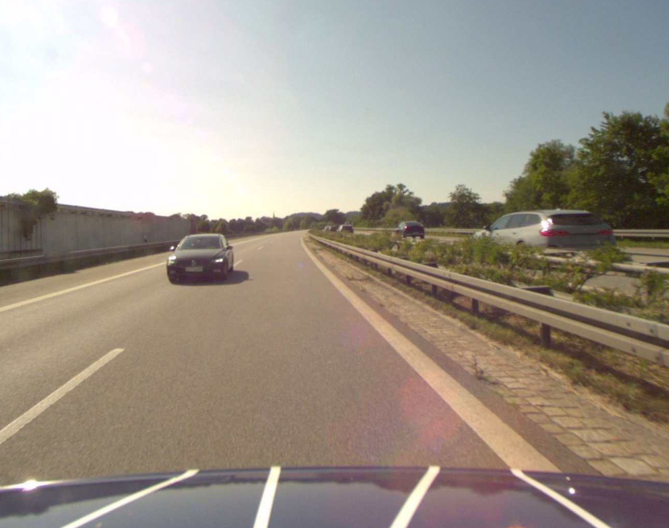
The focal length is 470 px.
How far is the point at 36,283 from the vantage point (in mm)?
14490

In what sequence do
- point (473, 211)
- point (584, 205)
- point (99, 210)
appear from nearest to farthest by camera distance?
1. point (99, 210)
2. point (584, 205)
3. point (473, 211)

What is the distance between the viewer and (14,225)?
17.6m

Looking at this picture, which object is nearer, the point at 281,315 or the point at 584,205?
the point at 281,315

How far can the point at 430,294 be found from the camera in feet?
34.2

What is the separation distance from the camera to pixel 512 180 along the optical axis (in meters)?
61.7

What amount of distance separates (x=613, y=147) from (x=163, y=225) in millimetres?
43520

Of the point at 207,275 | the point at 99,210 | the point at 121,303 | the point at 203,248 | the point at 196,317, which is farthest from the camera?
the point at 99,210

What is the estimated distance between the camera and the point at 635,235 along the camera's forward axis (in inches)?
352

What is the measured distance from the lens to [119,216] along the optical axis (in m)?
29.8

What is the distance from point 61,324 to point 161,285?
595cm

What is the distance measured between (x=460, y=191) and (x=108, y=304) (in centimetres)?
6834

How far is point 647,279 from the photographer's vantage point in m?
6.03

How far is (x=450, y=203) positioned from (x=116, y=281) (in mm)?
66263

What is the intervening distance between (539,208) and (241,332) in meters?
53.2

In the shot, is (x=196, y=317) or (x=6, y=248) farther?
(x=6, y=248)

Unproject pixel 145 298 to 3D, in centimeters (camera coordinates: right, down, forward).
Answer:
(-483, 85, 1134)

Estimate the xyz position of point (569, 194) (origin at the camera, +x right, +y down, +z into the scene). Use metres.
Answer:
(23.69, -7.36, 51.79)

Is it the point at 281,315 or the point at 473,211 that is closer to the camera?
the point at 281,315

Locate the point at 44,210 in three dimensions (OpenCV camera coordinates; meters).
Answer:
(-13.00, -2.38, 19.20)

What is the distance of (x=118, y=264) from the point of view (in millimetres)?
22508

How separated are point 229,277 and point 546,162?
48.5 m

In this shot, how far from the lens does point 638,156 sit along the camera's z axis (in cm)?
4568
